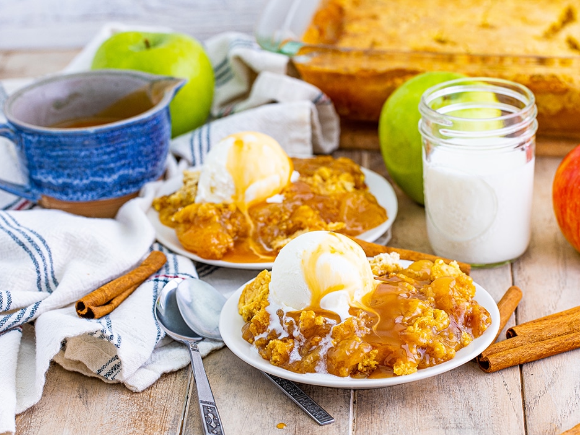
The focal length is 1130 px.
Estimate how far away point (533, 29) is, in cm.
82.4
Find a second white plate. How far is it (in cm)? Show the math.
Position in the image: (369, 235)
Endpoints: (158, 240), (397, 204)
Apparent size = √((397 − 158)² + (240 − 204)²) = 242 px
Real size ≈ 15.4 cm
Distance from the camera = focal length × real size / apparent size = 1130 × 15.4 / 242 = 71.9 cm
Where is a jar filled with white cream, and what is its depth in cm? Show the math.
Position in the image: (478, 168)
Endpoints: (477, 77), (480, 264)
Apparent size = √((480 − 477)² + (264 − 77)²) = 187 px
Real size ≈ 11.1 cm
Distance from the camera = focal length × real size / apparent size = 1130 × 11.1 / 187 = 67.1 cm
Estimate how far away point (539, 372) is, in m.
0.594
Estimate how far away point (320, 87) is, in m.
0.832
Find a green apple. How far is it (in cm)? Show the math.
Position in the image: (407, 131)
Endpoints: (399, 186), (414, 77)
Apparent size = √((414 − 399)² + (186 − 77)²) = 110 px
Real size ≈ 7.2 cm
Distance from the camera = focal length × real size / apparent size = 1130 × 7.2 / 110 = 74.0 cm
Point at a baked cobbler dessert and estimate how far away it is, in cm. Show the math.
Position in the image: (359, 311)
Endpoints: (238, 305), (490, 318)
Apparent size = √((490 − 238)² + (318 − 305)²) = 252 px
Real size ≈ 13.0 cm
Distance from the camera = focal length × real size / apparent size = 1130 × 13.0 / 252 = 58.3 cm
